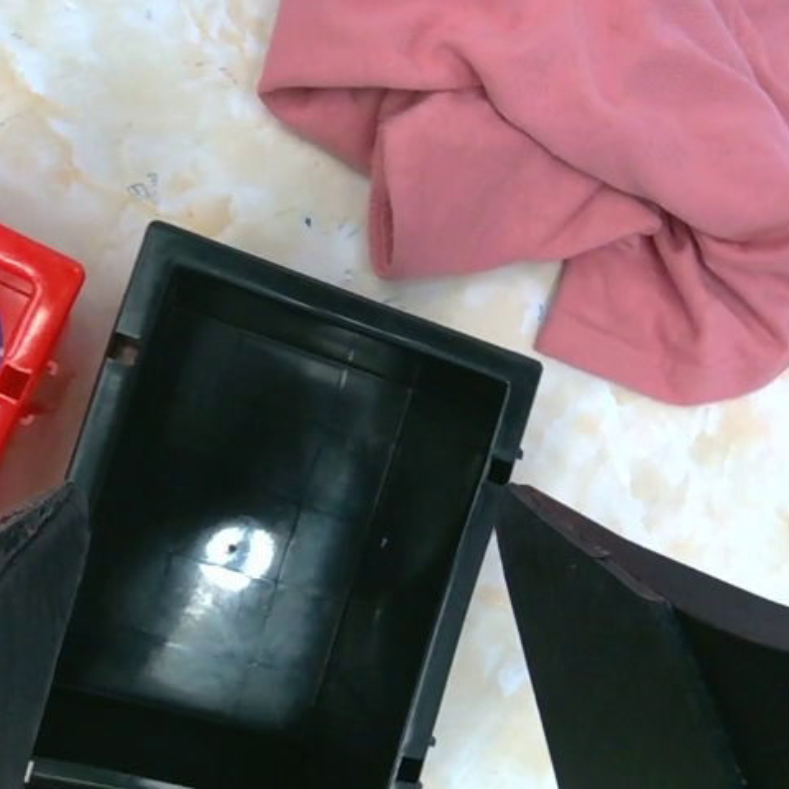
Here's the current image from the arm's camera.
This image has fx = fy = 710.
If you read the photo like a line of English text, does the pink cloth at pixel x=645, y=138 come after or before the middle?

After

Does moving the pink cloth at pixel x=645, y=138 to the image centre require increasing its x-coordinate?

No

